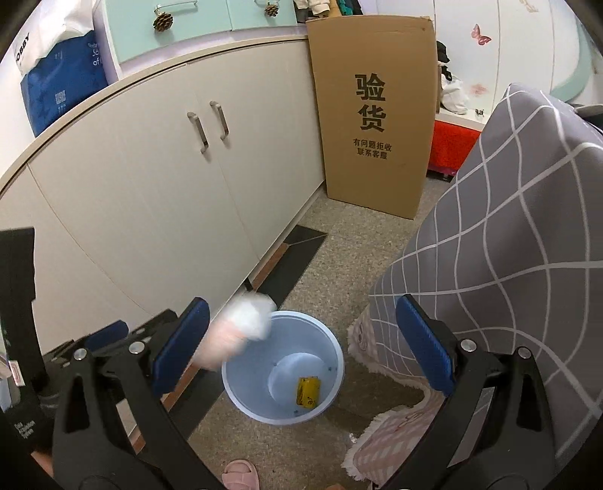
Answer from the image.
Is the spot at (245, 395) less than 20cm from the camera? Reply YES or NO. -> NO
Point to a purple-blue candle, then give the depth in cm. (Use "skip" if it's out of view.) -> skip
Tell me the distance between the camera and the yellow packet. Reply in plain English. (Use "skip" if it's out of view.) -> The distance from the camera to the yellow packet is 50.7cm.
Give a pixel on the light blue bin, and its distance along the optical axis in cm. (Use "skip" if it's out of view.) -> (241, 396), 38.7cm
Distance of the spot at (412, 397) relative to the spot at (182, 361)? Reply in plain English. -> The 3D distance between the spot at (182, 361) and the spot at (412, 397) comes to 69.1cm.
